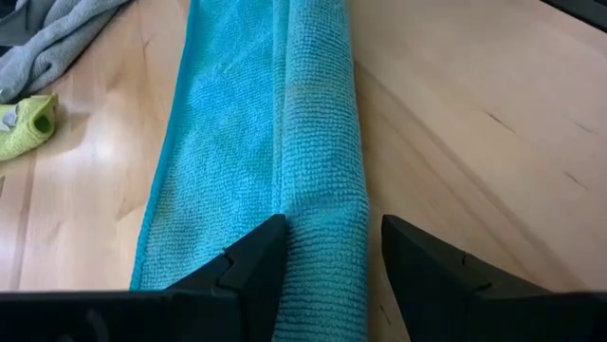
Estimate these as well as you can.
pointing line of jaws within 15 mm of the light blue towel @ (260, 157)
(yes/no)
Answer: No.
